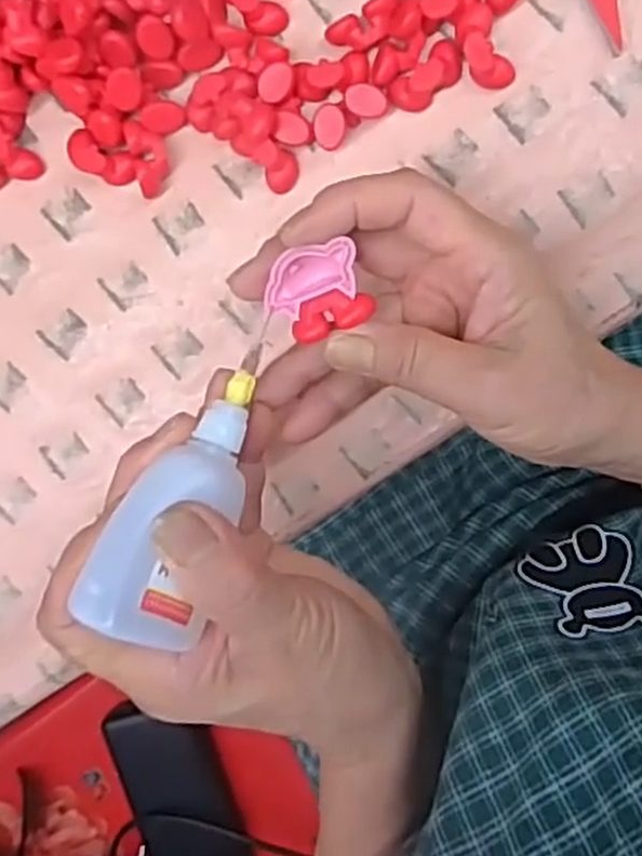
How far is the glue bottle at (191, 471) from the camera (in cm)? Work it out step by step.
Edges: (265, 312), (150, 647)
Physical size ≈ 11.8 cm
Size in the image = sqrt((265 - 150)^2 + (647 - 312)^2) = 354 px
Focal length ≈ 830 px
Depth = focal length * physical size / size in the image = 830 * 11.8 / 354 = 27.7 cm
